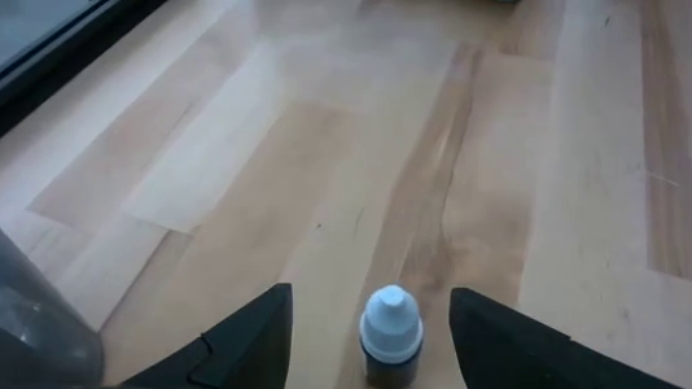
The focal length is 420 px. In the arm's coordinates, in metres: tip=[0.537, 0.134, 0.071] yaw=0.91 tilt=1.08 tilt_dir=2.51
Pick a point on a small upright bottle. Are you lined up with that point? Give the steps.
Small upright bottle: at (389, 336)
Spot straight below the gripper: (372, 307)
Gap right in the image: about 0.004 m
Gap up in the image: about -0.006 m
Image right, in the arm's axes = (cos(yaw), sin(yaw)) = (cos(0.91), sin(0.91)) = (0.614, 0.790)
Image up, in the arm's axes = (-sin(yaw), cos(yaw)) = (-0.790, 0.614)
Move = gap right * image right + gap up * image up = 0.004 * (0.614, 0.790) + (-0.006) * (-0.790, 0.614) = (0.007, -0.001) m
Goal = tip + move = (0.537, 0.134) + (0.007, -0.001) = (0.544, 0.133) m
Length of the move = sqrt(0.007^2 + (-0.001)^2) = 0.007 m
Lined up (within 0.02 m)? 0.007 < 0.02, so yes
